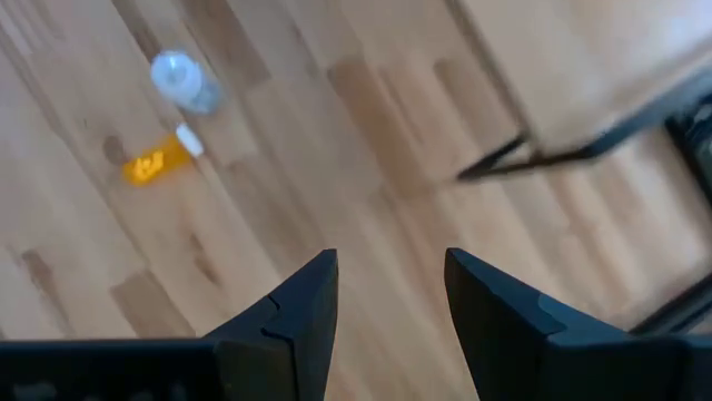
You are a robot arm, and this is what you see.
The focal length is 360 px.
Q1. Which side of the orange bottle at (171, 155) do I nudge, right or left, so it ends up farther from the middle of the image?
A1. Right

Q2. Were the orange bottle at (171, 155) dragged directly away from the gripper, would it drift left or right in this view?
A2. Left

Q3. Stitching this image onto the right end of a panorama, would the white cap at (191, 143) sit nearer the stitch line than the far edge?
A3. Yes

